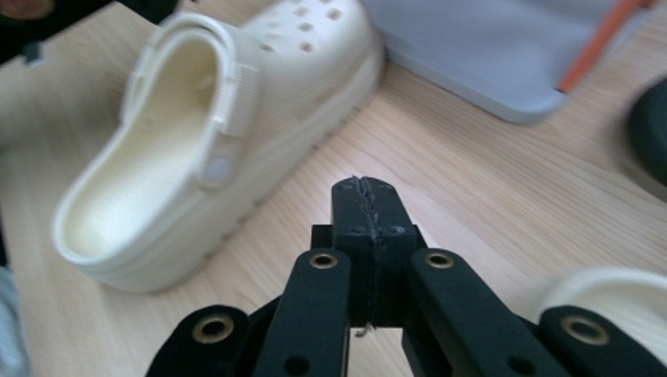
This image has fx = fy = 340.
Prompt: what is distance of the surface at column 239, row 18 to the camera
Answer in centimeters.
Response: 36.9 cm.

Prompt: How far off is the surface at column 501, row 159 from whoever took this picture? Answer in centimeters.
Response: 22.2 cm.

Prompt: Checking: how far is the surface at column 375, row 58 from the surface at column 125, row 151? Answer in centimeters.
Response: 18.7 cm.

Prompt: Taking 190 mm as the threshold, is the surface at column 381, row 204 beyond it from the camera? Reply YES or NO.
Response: NO.

